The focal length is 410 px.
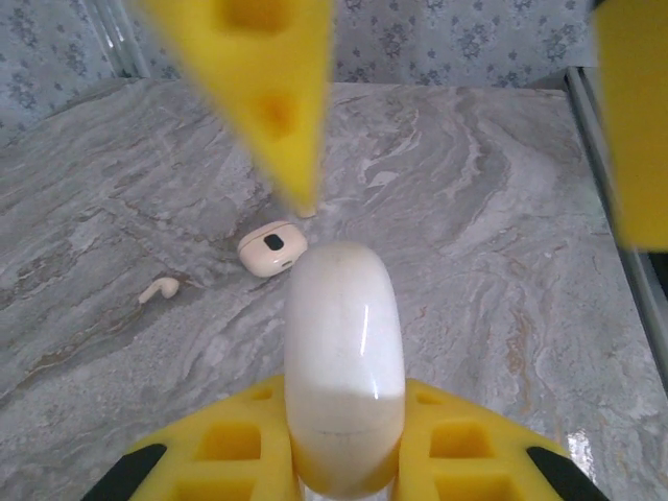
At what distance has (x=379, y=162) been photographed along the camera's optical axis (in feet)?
1.438

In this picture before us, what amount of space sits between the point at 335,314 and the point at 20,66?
704 mm

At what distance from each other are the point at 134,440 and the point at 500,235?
1.019 feet

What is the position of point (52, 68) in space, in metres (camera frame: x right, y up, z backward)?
(-0.416, 0.271, -0.603)

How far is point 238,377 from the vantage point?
0.889 feet

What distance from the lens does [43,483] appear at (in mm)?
232

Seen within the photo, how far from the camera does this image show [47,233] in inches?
15.50

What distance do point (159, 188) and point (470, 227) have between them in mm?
317

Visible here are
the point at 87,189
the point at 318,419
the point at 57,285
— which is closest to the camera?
the point at 318,419

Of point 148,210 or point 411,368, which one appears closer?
point 411,368

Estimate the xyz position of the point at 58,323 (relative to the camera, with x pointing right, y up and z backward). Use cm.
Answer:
(-21.2, -5.6, -31.5)

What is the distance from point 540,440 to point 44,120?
705mm

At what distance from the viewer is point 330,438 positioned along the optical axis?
6.1cm

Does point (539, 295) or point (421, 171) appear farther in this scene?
point (421, 171)

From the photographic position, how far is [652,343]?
0.882 feet

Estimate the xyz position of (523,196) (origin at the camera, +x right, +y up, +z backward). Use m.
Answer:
(0.180, 0.051, -0.382)

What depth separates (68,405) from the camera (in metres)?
0.265

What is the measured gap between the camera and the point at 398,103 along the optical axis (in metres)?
0.530

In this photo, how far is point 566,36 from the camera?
0.517 m

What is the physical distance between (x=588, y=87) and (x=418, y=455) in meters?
0.602

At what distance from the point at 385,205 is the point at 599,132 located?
262 millimetres

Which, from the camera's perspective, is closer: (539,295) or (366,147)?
(539,295)

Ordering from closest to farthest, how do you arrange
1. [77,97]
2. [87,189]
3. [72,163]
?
[87,189] < [72,163] < [77,97]
